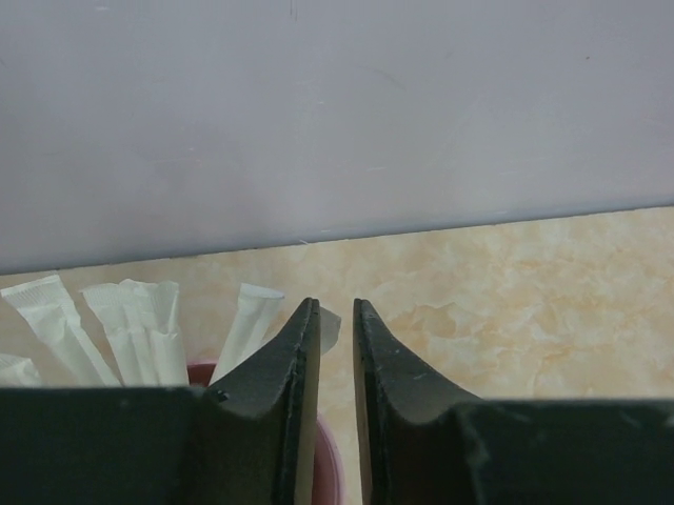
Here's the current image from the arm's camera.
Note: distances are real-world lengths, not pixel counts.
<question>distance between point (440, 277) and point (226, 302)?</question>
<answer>About 17.8 centimeters</answer>
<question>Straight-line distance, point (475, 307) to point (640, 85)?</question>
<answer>About 19.7 centimeters</answer>
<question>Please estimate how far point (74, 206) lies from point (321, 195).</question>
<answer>About 16.0 centimeters</answer>
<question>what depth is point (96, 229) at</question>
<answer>About 30.9 centimeters</answer>
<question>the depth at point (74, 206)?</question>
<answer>About 27.9 centimeters</answer>
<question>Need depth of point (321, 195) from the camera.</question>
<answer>About 32.8 centimeters</answer>
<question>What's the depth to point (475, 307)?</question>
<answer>About 38.4 centimeters</answer>
